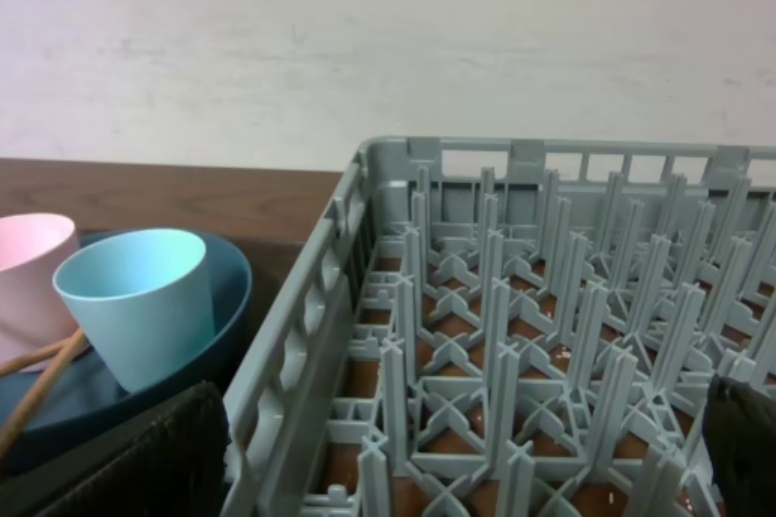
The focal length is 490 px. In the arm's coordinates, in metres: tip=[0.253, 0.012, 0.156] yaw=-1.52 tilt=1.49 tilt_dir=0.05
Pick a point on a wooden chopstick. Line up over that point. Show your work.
Wooden chopstick: at (3, 441)
Spot straight below the gripper: below the image
Error right in the image: about -0.197 m
Error up in the image: about 0.075 m
Image right, in the arm's axes = (cos(yaw), sin(yaw)) = (cos(-1.52), sin(-1.52)) = (0.051, -0.999)
Image up, in the arm's axes = (-sin(yaw), cos(yaw)) = (0.999, 0.051)
Move = error right * image right + error up * image up = -0.197 * (0.051, -0.999) + 0.075 * (0.999, 0.051) = (0.065, 0.201) m
Goal = tip + move = (0.253, 0.012) + (0.065, 0.201) = (0.318, 0.213) m
Length of the move = sqrt(0.065^2 + 0.201^2) = 0.211 m
Lined up to begin with (within 0.02 m)? 0.211 >= 0.02, so no
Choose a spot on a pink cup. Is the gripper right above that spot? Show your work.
Pink cup: at (30, 240)
Spot straight below the gripper: below the image
Error right in the image: about -0.273 m
Error up in the image: about 0.204 m
Image right, in the arm's axes = (cos(yaw), sin(yaw)) = (cos(-1.52), sin(-1.52)) = (0.051, -0.999)
Image up, in the arm's axes = (-sin(yaw), cos(yaw)) = (0.999, 0.051)
Move = error right * image right + error up * image up = -0.273 * (0.051, -0.999) + 0.204 * (0.999, 0.051) = (0.190, 0.283) m
Goal = tip + move = (0.253, 0.012) + (0.190, 0.283) = (0.443, 0.295) m
Length of the move = sqrt(0.190^2 + 0.283^2) = 0.341 m
Lined up (within 0.02 m)? 0.341 >= 0.02, so no
